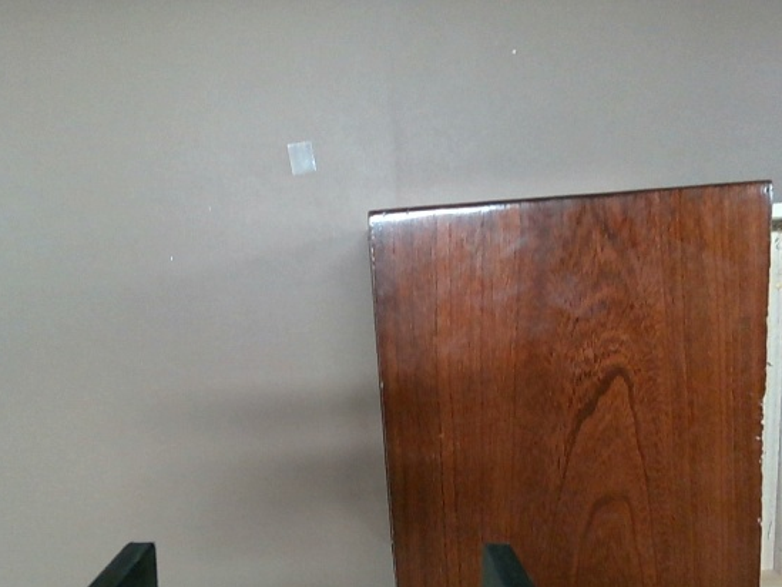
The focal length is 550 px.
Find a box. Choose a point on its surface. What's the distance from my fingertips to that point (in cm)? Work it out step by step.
Where the fingertips would meet: pixel (320, 556), depth: about 16.4 cm
Box: pixel (579, 429), depth: about 36.9 cm
Ahead = object depth - fingertip depth = 36.9 - 16.4 = 20.5 cm
Right of the fingertips: about 16.1 cm
Down from the fingertips: about -0.8 cm
Distance = sqrt(ahead^2 + right^2 + down^2) = sqrt(20.5^2 + 16.1^2 + (-0.8)^2) = 26.1 cm
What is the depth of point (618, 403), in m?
0.366
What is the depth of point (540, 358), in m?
0.361
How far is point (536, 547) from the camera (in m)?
0.382
